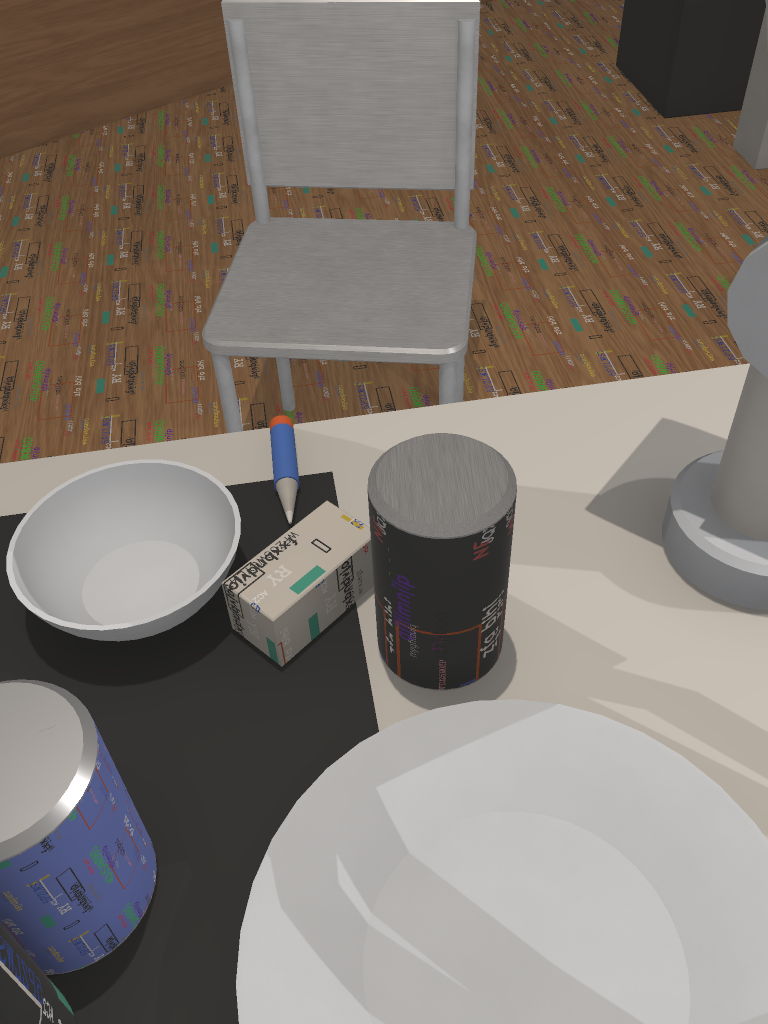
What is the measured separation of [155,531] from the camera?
21.50 inches

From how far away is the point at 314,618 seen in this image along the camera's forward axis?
48.7cm

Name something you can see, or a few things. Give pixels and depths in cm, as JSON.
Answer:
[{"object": "marker", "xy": [284, 462], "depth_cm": 57.3}, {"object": "can", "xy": [441, 557], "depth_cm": 39.7}]

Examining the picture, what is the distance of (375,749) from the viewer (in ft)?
1.403

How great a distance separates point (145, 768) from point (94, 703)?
0.050 meters

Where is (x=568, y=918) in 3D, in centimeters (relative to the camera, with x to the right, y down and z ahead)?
(7.7, 16.9, 38.7)

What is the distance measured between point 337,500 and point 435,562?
7.11 inches

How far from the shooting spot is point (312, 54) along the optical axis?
1553mm

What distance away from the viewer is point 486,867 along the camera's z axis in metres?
0.403

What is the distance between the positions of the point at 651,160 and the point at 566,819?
2.879 metres

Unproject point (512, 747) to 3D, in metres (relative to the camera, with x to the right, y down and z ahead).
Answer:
(0.060, 0.110, 0.432)

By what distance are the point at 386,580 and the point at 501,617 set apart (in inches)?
2.60

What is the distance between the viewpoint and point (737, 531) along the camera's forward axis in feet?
1.627

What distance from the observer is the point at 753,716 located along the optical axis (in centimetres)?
45.7

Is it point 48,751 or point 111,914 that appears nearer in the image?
point 48,751

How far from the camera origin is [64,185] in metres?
2.925

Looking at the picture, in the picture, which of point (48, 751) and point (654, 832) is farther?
point (654, 832)

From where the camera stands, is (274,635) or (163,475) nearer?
(274,635)
